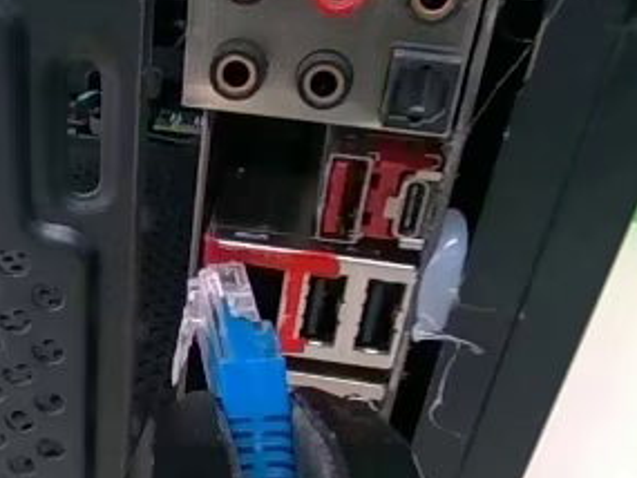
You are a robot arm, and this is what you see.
Q1. What's the straight distance from point (445, 333) over to point (251, 400)? (Unit: cm) A rough figure will do. Tell me briefly.
A1. The straight-line distance between point (445, 333) and point (251, 400) is 3 cm.

Q2. how far away is point (533, 186) from point (34, 81)
(Unit: cm) A rough figure will do. Tell me briefly.
A2. The distance separating point (34, 81) and point (533, 186) is roughly 6 cm.

Q3. Report the point-to-point distance between point (264, 416) and point (117, 249). (Unit: cm) A rough figure will do. Tell me briefly.
A3. The distance from point (264, 416) to point (117, 249) is 4 cm.

Q4. Which sits closer to the camera, point (264, 416) or point (445, 333), in this frame? Tell me briefly.
A4. Between point (264, 416) and point (445, 333), the one that comes first in depth is point (264, 416).

Q5. Checking: how far is point (251, 400) from my camera right now? (Unit: cm) A rough figure will do. Tell me briefly.
A5. Point (251, 400) appears at a camera distance of 10 cm.

Q6. Tell me how far into the scene point (182, 54) sits, measured from the camera. (Unit: cm) A rough figure will do. Tell me briefly.
A6. Point (182, 54) sits 11 cm from the camera.

Q7. point (117, 249) further than 6 cm from cam
A7. Yes

